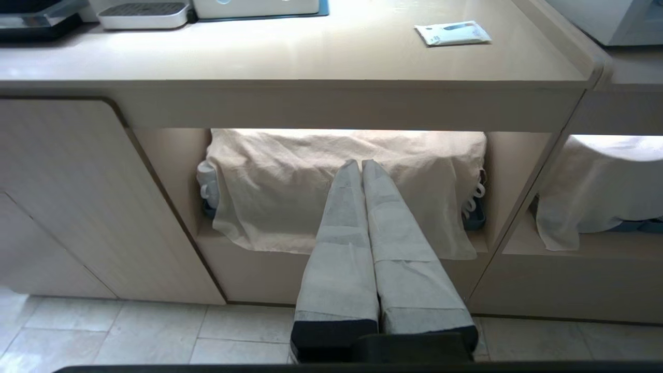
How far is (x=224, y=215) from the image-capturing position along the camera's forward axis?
3.106 ft

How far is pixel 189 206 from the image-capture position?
35.38 inches

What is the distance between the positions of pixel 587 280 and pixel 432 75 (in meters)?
0.82

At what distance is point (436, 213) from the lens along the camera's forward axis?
34.21 inches

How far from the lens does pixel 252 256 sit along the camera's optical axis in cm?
97.1

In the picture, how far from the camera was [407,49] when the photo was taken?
2.037 feet

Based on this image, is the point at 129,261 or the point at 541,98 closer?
the point at 541,98

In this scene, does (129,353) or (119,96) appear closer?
(119,96)

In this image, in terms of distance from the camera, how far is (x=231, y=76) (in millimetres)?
575

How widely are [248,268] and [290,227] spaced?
21.0 cm

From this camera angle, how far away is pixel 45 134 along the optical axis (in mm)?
687

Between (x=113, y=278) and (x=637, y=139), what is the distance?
1553 millimetres

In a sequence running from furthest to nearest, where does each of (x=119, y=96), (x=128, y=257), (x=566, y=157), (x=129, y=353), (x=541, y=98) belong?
1. (x=129, y=353)
2. (x=128, y=257)
3. (x=566, y=157)
4. (x=119, y=96)
5. (x=541, y=98)

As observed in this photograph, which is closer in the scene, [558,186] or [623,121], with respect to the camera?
[623,121]

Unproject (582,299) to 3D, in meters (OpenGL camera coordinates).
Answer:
(0.776, -0.336, -1.032)

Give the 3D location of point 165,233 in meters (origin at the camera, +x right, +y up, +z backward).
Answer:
(-0.447, -0.118, -0.910)

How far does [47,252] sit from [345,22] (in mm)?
1104

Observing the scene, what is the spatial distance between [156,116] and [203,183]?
0.957ft

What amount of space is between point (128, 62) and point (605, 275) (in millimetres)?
1275

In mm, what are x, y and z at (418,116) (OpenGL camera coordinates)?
(153, 129, -590)

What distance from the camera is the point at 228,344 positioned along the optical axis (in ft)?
3.77

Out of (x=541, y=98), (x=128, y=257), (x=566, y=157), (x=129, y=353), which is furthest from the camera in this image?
(x=129, y=353)

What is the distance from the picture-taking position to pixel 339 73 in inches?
22.27
